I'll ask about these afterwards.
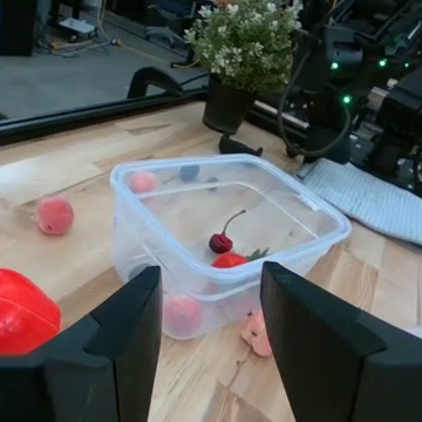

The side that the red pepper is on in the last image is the left.
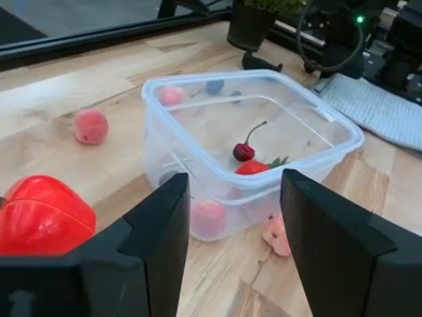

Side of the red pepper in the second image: left.
